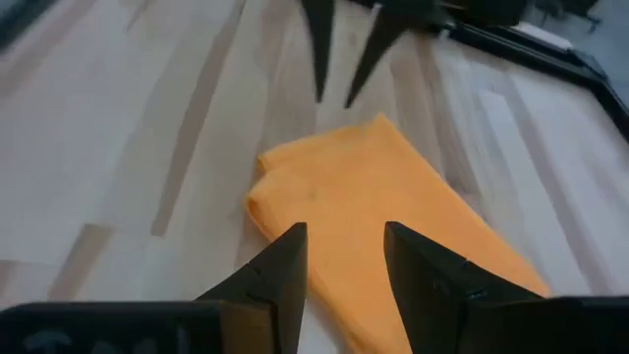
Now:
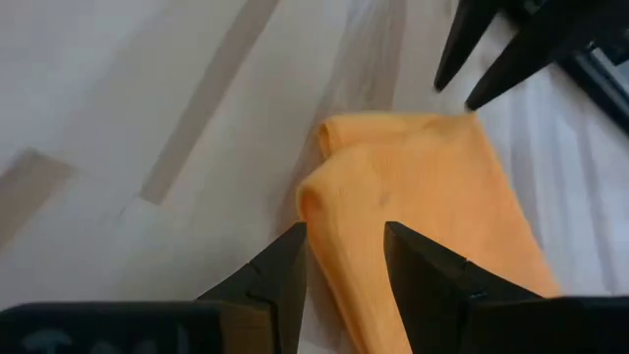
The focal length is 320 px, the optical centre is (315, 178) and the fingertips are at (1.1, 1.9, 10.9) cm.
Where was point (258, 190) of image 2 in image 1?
[224, 210]
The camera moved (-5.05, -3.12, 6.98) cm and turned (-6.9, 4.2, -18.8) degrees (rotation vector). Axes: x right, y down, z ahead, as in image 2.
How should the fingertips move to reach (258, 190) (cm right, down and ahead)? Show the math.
Match in image 1: (224, 210)
Lens distortion: small
Corrected for the turn = (224, 210) rotated by (6.9, -4.2, 18.8) degrees = (199, 137)
Parallax in x = 199 - 258 = -59 px
Pixels from centre = 199 - 315 = -116 px
Depth = (focal length × move right - pixels from centre × move ahead) / parallax = (320 × (-5.05) - (-116) × 6.98) / (-59) = (-1616 - (-809.68)) / (-59) = -806.32 / (-59) = 13.7 cm
Right of the camera = (x - centre x) × depth / focal length = (258 - 315) × 13.7 / 320 = -2.4 cm
Down from the camera = (y - centre y) × depth / focal length = (190 - 178) × 13.7 / 320 = 0.5 cm
Offset = (right, down, depth) - fingertips = (-2.4, 0.5, 13.7) - (1.1, 1.9, 10.9) = (-3.5, -1.4, 2.8) cm
Would the fingertips close on that exact spot? no
